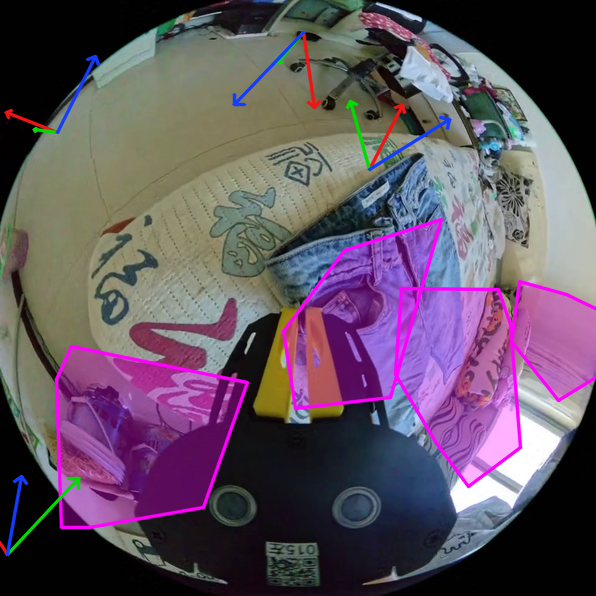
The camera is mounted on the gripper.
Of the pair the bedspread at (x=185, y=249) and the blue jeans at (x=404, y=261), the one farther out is the blue jeans.
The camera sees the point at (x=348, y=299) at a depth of 19.0 cm.
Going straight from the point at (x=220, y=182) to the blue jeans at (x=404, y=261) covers 25.5 cm.
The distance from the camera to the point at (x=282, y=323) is 10.4 cm.
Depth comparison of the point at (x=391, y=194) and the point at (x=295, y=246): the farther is the point at (x=391, y=194).
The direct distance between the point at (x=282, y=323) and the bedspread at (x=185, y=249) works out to 10.4 cm.
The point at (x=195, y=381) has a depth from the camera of 14.7 cm.
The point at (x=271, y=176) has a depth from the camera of 14.2 cm.
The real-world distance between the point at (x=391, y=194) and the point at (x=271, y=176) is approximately 16.7 cm.
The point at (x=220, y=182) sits 12.5 cm from the camera.
